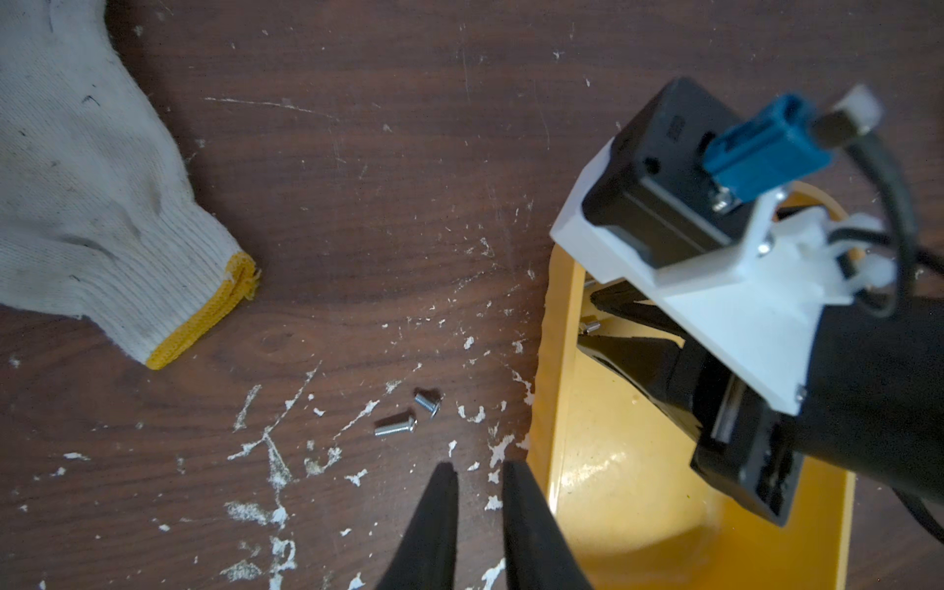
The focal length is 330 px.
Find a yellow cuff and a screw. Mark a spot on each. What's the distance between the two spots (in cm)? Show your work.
Yellow cuff: at (240, 283), depth ≈ 17.3 cm
Screw: at (398, 427), depth ≈ 19.2 cm
Difference in the image plane ≈ 11.0 cm
Depth difference = 19.2 - 17.3 = 1.9 cm
Total distance = sqrt(difference in the image plane^2 + depth difference^2) = sqrt(11.0^2 + 1.9^2) = 11.2 cm
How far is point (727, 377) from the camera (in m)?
0.114
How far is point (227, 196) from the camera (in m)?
0.182
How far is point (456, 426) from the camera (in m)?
0.202
